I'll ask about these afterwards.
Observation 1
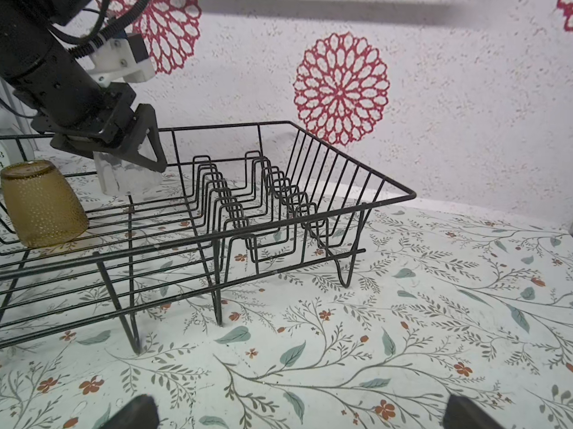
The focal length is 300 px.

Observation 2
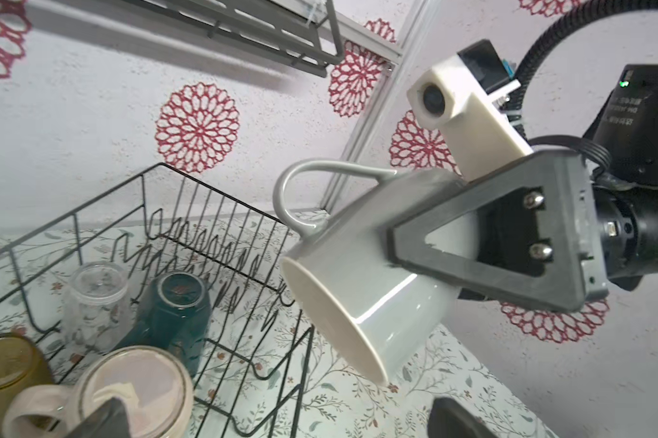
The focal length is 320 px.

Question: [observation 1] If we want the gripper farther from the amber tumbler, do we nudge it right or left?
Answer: right

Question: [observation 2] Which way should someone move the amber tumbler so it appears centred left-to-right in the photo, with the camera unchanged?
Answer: right

